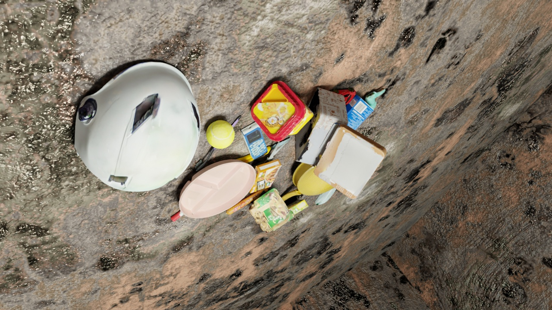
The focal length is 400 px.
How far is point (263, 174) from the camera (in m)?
1.177
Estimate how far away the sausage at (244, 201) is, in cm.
129.4
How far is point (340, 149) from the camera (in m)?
0.949
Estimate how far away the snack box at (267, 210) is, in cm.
132.2
